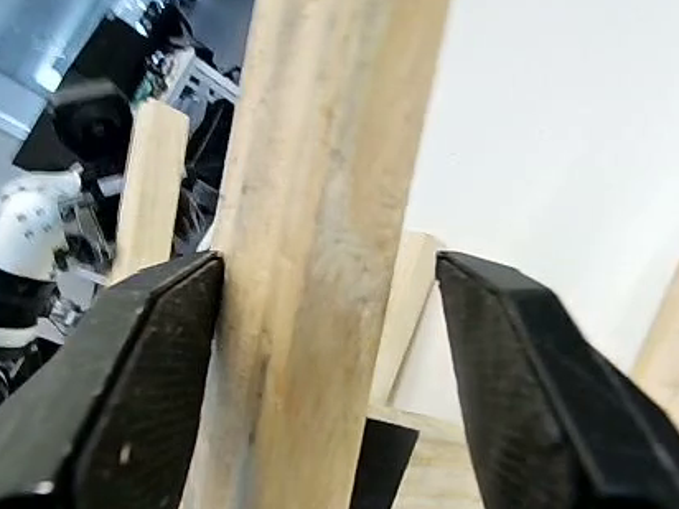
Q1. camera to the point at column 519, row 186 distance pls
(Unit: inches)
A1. about 11.1 in

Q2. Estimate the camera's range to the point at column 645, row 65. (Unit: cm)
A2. about 25.3 cm

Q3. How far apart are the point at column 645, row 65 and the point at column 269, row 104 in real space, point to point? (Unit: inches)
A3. about 9.6 in

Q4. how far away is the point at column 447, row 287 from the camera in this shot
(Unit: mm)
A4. about 93 mm

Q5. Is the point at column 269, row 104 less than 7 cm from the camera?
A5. no

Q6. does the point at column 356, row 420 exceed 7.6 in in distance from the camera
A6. no

